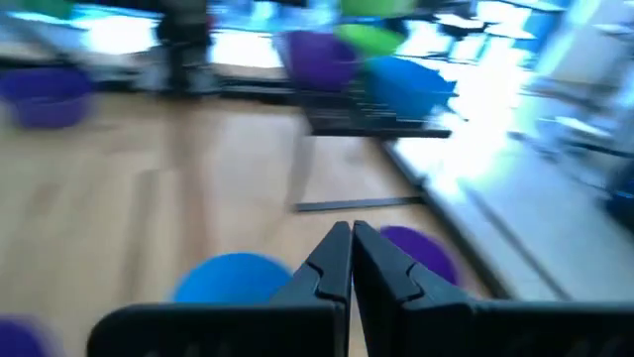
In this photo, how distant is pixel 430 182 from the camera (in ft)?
1.713

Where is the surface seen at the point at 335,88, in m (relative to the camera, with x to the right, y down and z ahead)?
(0.017, -0.124, 0.436)

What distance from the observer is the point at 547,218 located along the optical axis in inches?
78.39

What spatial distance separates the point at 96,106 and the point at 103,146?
0.117 m

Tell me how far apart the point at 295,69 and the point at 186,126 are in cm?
22.9

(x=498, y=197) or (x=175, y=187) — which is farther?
(x=498, y=197)

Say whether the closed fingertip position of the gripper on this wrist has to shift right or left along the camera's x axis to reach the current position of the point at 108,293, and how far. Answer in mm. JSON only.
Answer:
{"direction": "left", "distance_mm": 214}

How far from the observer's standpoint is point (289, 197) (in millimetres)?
458

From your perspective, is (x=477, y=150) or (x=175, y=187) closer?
(x=175, y=187)

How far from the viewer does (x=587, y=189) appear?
238.6 centimetres

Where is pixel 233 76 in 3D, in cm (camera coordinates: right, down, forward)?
(-18.7, -21.7, 67.4)

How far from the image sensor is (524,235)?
181.5 cm

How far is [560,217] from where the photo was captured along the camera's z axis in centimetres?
203.3

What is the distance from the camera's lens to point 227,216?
407mm

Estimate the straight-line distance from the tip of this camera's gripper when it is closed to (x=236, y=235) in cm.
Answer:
30.4

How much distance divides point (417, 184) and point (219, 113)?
374 mm

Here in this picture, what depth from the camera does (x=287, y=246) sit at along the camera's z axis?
0.391 meters

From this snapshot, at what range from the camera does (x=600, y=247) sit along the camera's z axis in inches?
73.87

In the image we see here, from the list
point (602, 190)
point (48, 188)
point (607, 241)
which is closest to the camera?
point (48, 188)

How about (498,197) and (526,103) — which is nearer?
(498,197)

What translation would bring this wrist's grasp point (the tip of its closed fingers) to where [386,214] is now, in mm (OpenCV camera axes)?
(84, 32, 366)

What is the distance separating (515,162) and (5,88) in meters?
2.824

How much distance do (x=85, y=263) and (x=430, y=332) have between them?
1.241 feet

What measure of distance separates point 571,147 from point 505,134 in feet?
2.169

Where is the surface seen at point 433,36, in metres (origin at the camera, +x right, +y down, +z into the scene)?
(1.046, -1.361, 3.024)

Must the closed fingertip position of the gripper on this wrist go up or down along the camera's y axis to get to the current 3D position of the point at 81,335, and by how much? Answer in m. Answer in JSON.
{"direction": "down", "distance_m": 0.114}

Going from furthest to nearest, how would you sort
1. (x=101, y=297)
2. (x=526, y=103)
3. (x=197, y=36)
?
(x=526, y=103) → (x=197, y=36) → (x=101, y=297)
